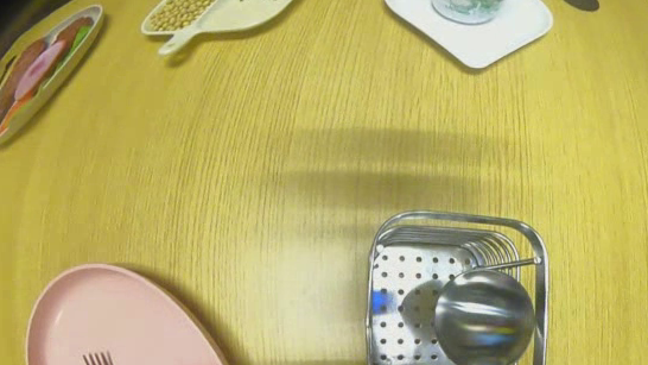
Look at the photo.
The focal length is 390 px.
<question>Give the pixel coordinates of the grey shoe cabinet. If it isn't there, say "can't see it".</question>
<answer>can't see it</answer>
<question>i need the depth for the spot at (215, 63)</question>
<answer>31.0 cm</answer>
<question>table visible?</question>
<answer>yes</answer>
